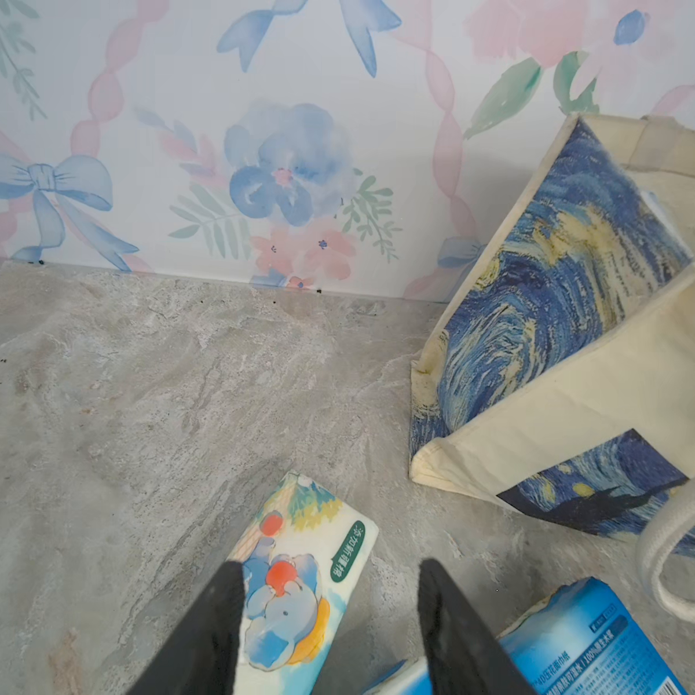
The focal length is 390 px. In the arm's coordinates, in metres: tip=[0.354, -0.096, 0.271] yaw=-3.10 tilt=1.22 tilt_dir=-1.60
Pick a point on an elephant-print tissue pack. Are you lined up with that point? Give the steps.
Elephant-print tissue pack: at (303, 548)
Spot straight below the gripper: (272, 672)
Error right in the picture: about 0.016 m
Error up in the picture: about 0.068 m
Picture right, in the arm's axes = (cos(yaw), sin(yaw)) = (cos(-3.10), sin(-3.10)) = (-0.999, -0.042)
Picture up, in the arm's axes = (-sin(yaw), cos(yaw)) = (0.042, -0.999)
Move = error right * picture right + error up * picture up = 0.016 * (-0.999, -0.042) + 0.068 * (0.042, -0.999) = (-0.013, -0.069) m
Target = tip + move = (0.354, -0.096) + (-0.013, -0.069) = (0.341, -0.165) m
Length of the move = sqrt((-0.013)^2 + (-0.069)^2) = 0.070 m
Lined up (within 0.02 m)? 0.070 >= 0.02, so no
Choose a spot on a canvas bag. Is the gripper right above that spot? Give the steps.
Canvas bag: at (620, 403)
Spot straight below the gripper: (272, 672)
Error right in the picture: about 0.190 m
Error up in the picture: about 0.113 m
Picture right, in the arm's axes = (cos(yaw), sin(yaw)) = (cos(-3.10), sin(-3.10)) = (-0.999, -0.042)
Picture up, in the arm's axes = (-sin(yaw), cos(yaw)) = (0.042, -0.999)
Move = error right * picture right + error up * picture up = 0.190 * (-0.999, -0.042) + 0.113 * (0.042, -0.999) = (-0.185, -0.121) m
Target = tip + move = (0.354, -0.096) + (-0.185, -0.121) = (0.169, -0.217) m
Length of the move = sqrt((-0.185)^2 + (-0.121)^2) = 0.221 m
Lined up (within 0.02 m)? 0.221 >= 0.02, so no
